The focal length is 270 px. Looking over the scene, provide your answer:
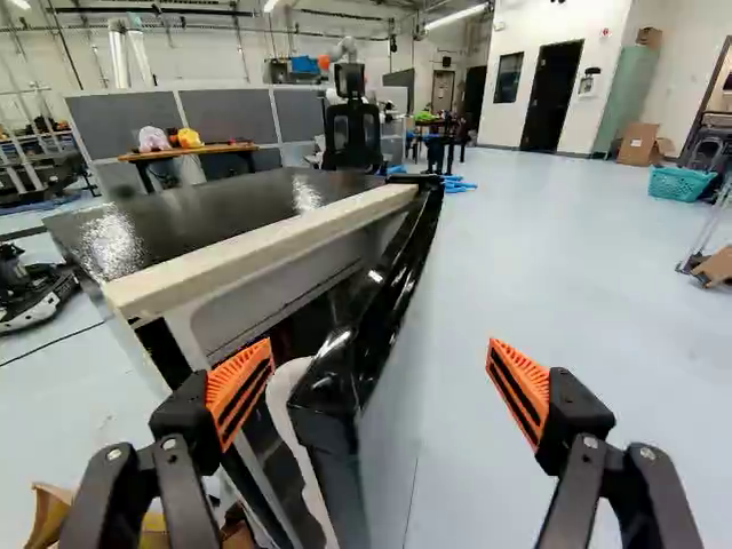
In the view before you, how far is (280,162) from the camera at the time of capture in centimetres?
299.1

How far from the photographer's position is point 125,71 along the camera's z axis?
2116 millimetres

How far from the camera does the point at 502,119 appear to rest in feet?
21.686

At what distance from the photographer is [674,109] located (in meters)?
4.502

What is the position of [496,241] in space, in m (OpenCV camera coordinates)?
(0.941, -0.355, 2.152)

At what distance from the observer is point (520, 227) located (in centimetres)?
241.2

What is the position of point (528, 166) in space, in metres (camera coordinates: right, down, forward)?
(2.745, -2.191, 4.927)

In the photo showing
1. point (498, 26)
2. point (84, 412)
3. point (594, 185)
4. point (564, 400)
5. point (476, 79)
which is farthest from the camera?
point (476, 79)

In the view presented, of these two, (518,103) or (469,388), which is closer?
(469,388)

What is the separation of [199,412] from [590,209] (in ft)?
11.910

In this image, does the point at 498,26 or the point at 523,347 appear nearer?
the point at 523,347

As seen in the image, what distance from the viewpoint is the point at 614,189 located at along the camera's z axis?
3.473 meters

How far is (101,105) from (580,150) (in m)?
7.113

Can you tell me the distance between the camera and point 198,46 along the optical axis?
16.438 ft

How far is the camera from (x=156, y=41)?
4.615m

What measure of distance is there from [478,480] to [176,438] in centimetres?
89.0

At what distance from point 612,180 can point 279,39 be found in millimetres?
6962
